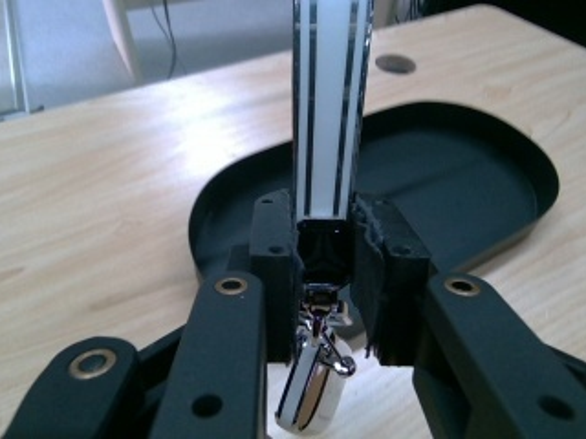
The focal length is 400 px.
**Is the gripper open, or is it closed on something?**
Closed on a shiny object

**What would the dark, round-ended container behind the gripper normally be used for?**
It is a tray, normally used for holding or carrying things.

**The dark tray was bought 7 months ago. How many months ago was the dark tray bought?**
The dark tray was bought 7 months ago.

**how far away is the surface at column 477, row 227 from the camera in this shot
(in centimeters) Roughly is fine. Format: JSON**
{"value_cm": 31}

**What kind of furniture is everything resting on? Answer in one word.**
Table

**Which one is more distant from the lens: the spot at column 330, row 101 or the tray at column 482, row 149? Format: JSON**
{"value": "tray"}

